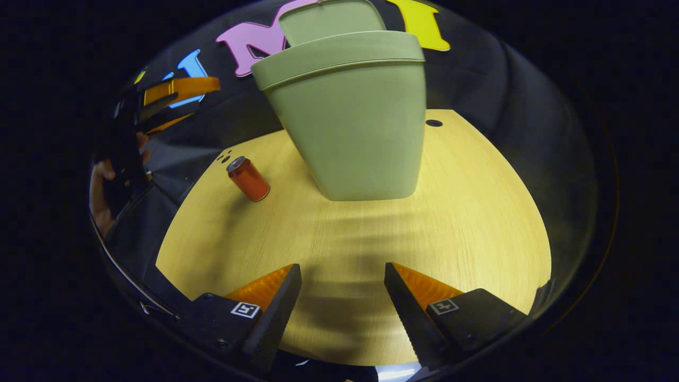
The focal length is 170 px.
How far off is pixel (x=240, y=293) from whoever took this picture? (in centimetres) -> Approx. 8 cm
distance from pixel (x=240, y=293) to pixel (x=277, y=312)? (in centimetres) -> Approx. 3 cm
How far off is pixel (x=336, y=201) from pixel (x=218, y=250)? (in centimetres) -> Approx. 31 cm
Let me know the depth of pixel (x=336, y=201). (in centimetres) -> Approx. 32 cm
Which one is closer to the lens, pixel (x=469, y=149) or pixel (x=263, y=164), in this image? -> Pixel (x=469, y=149)
Guess how far pixel (x=277, y=312) is from the lens. (in centimetres) -> Approx. 7 cm
Please identify which of pixel (x=218, y=250) and pixel (x=249, y=93) is nearest the camera. -> Pixel (x=218, y=250)
